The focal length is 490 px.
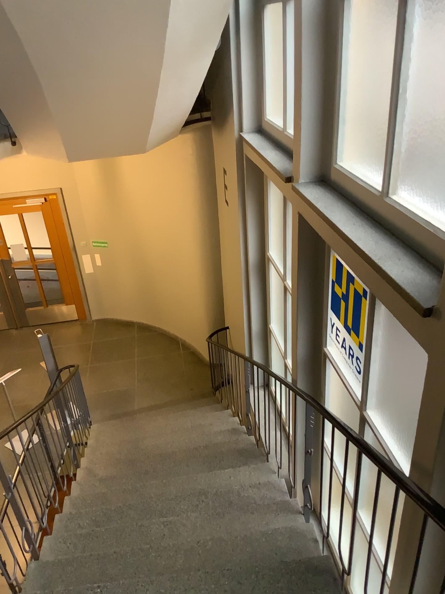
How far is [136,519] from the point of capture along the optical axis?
3.20 meters

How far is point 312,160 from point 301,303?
97cm

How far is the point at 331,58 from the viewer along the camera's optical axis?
2.56 m

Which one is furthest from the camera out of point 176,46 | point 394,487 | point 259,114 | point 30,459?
point 259,114

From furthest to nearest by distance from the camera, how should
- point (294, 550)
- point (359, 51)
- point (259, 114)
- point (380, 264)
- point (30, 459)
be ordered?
point (259, 114), point (30, 459), point (294, 550), point (359, 51), point (380, 264)

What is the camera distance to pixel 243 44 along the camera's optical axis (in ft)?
13.2

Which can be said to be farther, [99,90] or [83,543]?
[99,90]

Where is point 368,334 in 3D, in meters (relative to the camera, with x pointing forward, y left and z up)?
(2.58, -0.77, -0.23)

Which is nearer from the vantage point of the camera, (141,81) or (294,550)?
(294,550)

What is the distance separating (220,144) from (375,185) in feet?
9.47

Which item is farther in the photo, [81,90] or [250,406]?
[250,406]

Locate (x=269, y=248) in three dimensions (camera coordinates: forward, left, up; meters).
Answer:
(4.32, -0.42, 0.37)

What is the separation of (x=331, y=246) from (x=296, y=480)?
169cm

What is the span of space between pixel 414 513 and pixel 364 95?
191 centimetres

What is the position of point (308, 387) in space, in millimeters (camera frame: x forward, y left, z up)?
(3582, -632, -706)

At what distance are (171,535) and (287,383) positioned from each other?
129 centimetres

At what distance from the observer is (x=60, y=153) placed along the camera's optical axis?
4480mm

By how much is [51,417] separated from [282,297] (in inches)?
79.0

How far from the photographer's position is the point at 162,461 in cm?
425

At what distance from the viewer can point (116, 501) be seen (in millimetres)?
3520

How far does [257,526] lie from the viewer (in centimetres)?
288

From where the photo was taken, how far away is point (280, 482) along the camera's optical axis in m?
3.45

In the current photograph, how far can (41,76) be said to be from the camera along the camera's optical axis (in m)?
2.97
